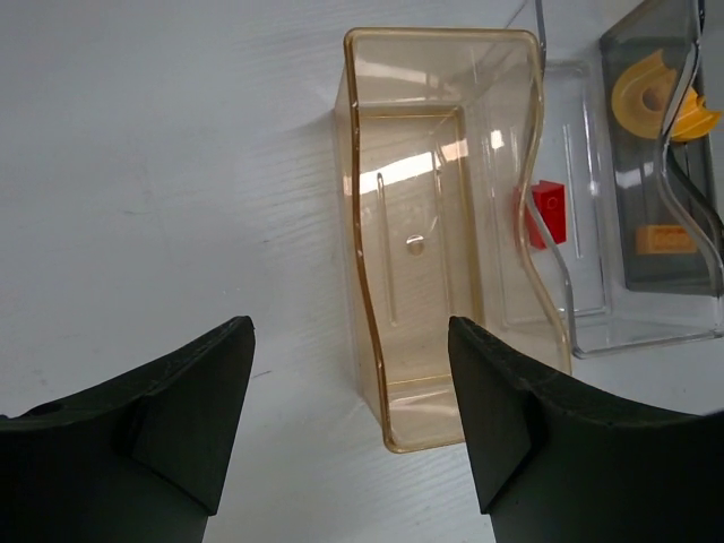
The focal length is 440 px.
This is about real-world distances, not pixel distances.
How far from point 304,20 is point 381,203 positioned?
0.333 ft

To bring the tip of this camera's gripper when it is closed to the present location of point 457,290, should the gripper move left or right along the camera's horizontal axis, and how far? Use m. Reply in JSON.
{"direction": "right", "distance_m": 0.056}

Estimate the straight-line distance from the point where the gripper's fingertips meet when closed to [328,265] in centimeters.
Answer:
8.0

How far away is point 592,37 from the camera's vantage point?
10.06 inches

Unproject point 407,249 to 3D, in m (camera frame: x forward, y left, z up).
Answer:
(0.234, -0.022, 0.015)

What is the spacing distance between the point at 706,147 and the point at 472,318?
7.37 inches

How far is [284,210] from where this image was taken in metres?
0.222

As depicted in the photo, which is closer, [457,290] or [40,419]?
[40,419]

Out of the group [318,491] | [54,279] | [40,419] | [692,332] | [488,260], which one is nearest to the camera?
[40,419]

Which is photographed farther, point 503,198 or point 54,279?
point 503,198

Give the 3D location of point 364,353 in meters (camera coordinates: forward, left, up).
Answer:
(0.228, 0.000, -0.039)

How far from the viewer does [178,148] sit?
213 millimetres

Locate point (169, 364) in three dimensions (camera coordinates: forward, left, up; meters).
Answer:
(0.100, 0.044, -0.020)

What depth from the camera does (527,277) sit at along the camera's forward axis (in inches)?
9.53

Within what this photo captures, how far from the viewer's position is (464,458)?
0.238 meters

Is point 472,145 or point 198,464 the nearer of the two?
point 198,464

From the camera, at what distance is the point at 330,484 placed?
0.223m

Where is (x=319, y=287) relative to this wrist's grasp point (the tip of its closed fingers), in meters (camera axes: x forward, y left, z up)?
(0.075, 0.017, 0.011)

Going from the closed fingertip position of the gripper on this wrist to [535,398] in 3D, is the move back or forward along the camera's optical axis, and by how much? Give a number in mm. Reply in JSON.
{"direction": "back", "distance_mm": 72}

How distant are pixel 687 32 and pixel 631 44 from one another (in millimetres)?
40

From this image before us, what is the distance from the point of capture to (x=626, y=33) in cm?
23.3

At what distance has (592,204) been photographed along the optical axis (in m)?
0.256

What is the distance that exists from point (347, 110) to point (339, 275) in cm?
8.6

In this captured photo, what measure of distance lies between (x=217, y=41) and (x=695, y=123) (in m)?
0.267

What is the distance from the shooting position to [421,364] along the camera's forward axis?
0.767ft

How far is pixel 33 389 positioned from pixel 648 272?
329 mm

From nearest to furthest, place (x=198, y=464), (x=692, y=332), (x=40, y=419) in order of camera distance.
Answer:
(x=40, y=419) → (x=198, y=464) → (x=692, y=332)
